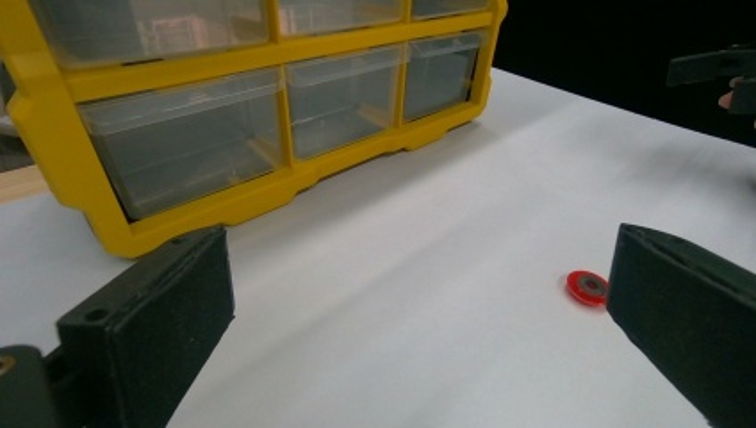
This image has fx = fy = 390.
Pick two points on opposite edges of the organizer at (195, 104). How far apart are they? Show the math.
Actual span: about 34.2 cm
Opposite edges: (18, 128), (448, 128)
Apparent span = 448 - 18 = 430 px
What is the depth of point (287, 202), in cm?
31.2
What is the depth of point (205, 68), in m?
0.23
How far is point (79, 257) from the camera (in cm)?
25.5
